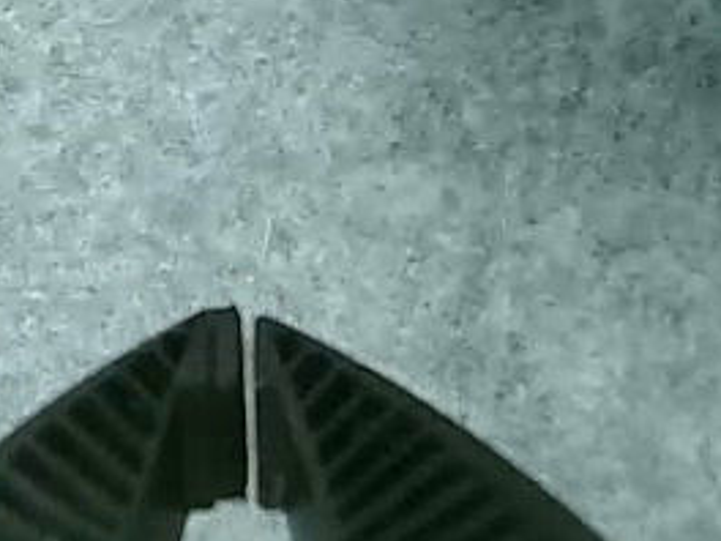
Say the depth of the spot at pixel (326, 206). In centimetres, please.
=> It's 17.4 cm away.
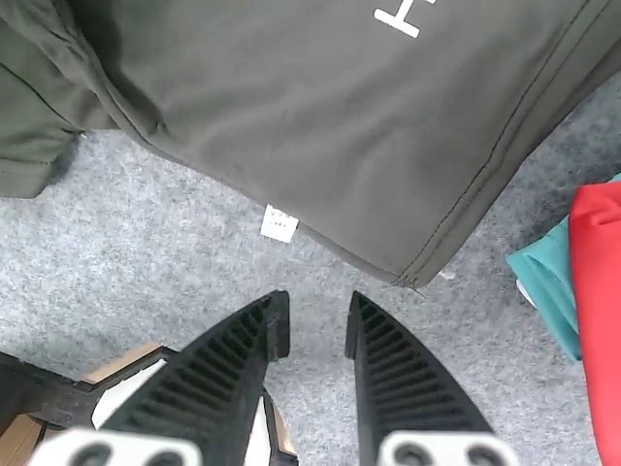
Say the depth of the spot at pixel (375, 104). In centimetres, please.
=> It's 19.2 cm away.
